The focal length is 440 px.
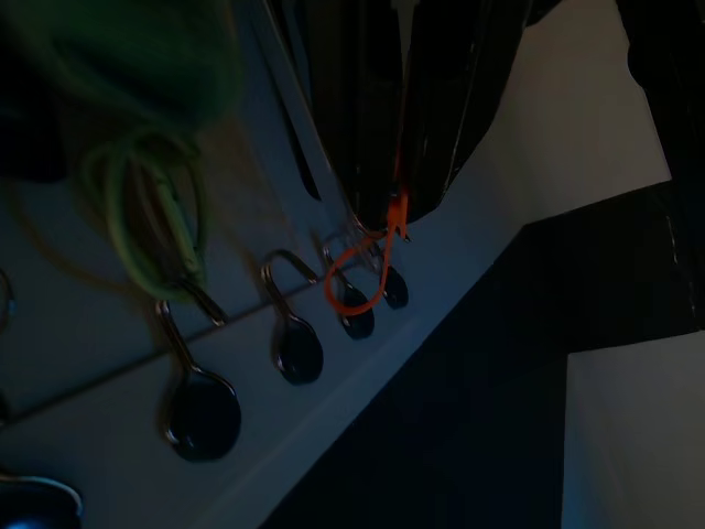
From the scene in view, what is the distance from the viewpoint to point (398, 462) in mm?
191

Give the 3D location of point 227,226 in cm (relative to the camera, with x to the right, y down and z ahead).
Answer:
(-4.0, -1.4, 14.1)

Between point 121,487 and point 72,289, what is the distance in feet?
0.147

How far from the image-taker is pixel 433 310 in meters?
0.269

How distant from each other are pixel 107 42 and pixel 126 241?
0.038 meters

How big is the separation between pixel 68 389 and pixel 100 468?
0.018 meters

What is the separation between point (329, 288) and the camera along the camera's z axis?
7.06 inches

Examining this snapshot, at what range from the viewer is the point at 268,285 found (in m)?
0.149

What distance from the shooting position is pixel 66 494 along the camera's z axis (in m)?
0.084

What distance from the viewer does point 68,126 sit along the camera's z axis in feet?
0.338

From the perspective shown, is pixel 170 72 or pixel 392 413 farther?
pixel 392 413

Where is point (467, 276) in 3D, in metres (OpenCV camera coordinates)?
(0.094, 0.005, 0.349)

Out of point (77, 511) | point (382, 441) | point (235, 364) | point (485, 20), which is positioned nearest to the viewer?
point (485, 20)

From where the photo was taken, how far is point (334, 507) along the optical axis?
15.0cm

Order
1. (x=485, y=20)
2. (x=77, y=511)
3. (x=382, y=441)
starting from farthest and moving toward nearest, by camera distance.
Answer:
(x=382, y=441) > (x=77, y=511) > (x=485, y=20)

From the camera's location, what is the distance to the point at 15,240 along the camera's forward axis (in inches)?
3.49

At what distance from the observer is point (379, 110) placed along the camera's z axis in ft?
0.230

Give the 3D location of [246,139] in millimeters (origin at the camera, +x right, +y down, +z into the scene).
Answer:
(-39, -48, 161)

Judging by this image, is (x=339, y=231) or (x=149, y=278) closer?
(x=149, y=278)

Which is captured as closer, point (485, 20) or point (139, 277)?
point (485, 20)

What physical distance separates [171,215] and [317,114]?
1.84 inches

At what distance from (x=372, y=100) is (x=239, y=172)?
0.095 m
